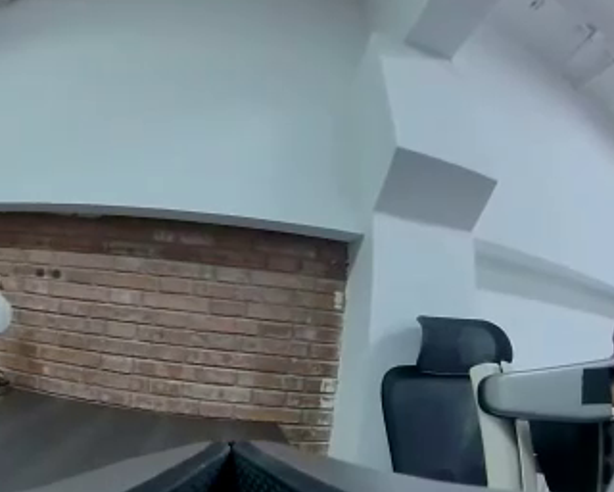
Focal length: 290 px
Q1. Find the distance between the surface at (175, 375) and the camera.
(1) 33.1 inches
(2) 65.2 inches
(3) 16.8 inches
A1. 1

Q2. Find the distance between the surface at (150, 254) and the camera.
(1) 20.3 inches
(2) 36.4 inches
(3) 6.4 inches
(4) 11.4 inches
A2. 2

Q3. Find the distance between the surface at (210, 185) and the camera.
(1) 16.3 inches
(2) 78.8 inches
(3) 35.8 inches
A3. 3

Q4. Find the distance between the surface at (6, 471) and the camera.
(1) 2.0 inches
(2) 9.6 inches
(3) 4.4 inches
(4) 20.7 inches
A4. 2

